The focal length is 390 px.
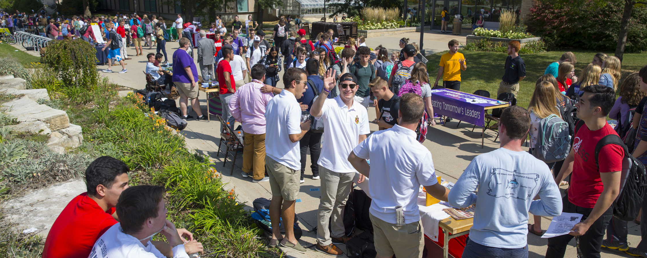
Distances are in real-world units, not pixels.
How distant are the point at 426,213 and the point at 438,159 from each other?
137 inches

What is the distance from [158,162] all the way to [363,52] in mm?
4322

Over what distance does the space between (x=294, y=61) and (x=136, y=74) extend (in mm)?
7584

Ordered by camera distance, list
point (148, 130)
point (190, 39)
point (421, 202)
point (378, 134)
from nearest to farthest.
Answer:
point (378, 134), point (421, 202), point (148, 130), point (190, 39)

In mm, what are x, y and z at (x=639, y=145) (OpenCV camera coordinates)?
(3115, 162, 3852)

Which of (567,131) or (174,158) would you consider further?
(174,158)

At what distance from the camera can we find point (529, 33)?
18.7 metres

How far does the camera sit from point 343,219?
432 cm

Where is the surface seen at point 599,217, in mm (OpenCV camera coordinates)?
(2223, 710, 3143)

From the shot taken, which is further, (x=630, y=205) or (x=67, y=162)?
(x=67, y=162)

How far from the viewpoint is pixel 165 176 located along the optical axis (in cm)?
505

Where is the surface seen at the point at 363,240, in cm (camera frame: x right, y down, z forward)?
(42, 116, 409)

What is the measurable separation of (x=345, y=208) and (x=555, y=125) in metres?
2.49

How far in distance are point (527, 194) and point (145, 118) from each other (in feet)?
22.2

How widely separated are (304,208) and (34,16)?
135 ft

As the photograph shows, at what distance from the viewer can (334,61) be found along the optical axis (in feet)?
37.8

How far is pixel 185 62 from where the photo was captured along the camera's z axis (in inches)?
328

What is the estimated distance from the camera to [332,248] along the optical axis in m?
4.06

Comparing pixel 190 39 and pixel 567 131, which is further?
pixel 190 39

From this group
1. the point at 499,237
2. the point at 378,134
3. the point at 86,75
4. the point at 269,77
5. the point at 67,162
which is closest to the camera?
the point at 499,237

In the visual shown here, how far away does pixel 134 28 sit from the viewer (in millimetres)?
20488

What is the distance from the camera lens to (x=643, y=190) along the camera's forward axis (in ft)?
11.2

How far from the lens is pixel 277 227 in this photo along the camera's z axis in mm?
4042
